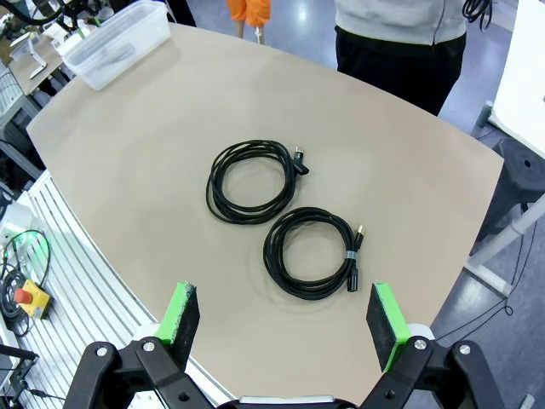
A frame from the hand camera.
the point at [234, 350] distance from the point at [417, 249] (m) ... 0.307
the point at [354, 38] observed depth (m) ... 0.685
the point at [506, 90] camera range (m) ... 0.552
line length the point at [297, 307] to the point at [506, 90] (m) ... 0.695
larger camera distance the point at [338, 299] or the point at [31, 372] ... point at [31, 372]
